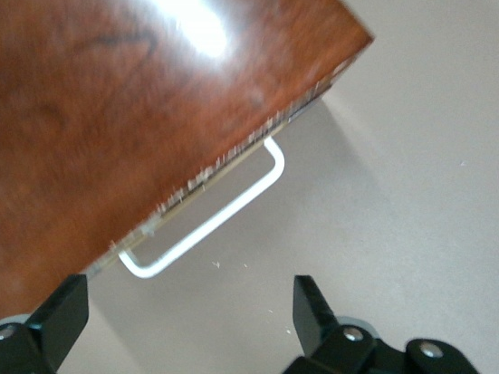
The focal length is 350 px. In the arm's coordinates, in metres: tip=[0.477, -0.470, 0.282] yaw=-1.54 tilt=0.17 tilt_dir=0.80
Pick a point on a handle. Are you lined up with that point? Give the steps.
Handle: at (217, 217)
Where the gripper would land: (231, 216)
Gap right in the picture ≈ -0.001 m
Gap up in the picture ≈ 0.018 m
Picture right, in the arm's axes = (cos(yaw), sin(yaw)) = (cos(-1.54), sin(-1.54)) = (0.031, -1.000)
Picture up, in the arm's axes = (-sin(yaw), cos(yaw)) = (1.000, 0.031)
Move = gap right × picture right + gap up × picture up = -0.001 × (0.031, -1.000) + 0.018 × (1.000, 0.031) = (0.018, 0.002) m
Goal = tip + move = (0.477, -0.470) + (0.018, 0.002) = (0.495, -0.468) m
Distance to move = √(0.018² + 0.002²) = 0.018 m
Lined up (within 0.02 m)? 0.018 < 0.02, so yes
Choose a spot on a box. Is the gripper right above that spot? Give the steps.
Box: at (100, 93)
Where the gripper would land: (231, 216)
Gap right in the picture ≈ -0.077 m
Gap up in the picture ≈ 0.115 m
Picture right, in the arm's axes = (cos(yaw), sin(yaw)) = (cos(-1.54), sin(-1.54)) = (0.031, -1.000)
Picture up, in the arm's axes = (-sin(yaw), cos(yaw)) = (1.000, 0.031)
Move = gap right × picture right + gap up × picture up = -0.077 × (0.031, -1.000) + 0.115 × (1.000, 0.031) = (0.113, 0.081) m
Goal = tip + move = (0.477, -0.470) + (0.113, 0.081) = (0.590, -0.389) m
Distance to move = √(0.113² + 0.081²) = 0.139 m
Lined up (within 0.02 m)? 0.139 ≥ 0.02, so no
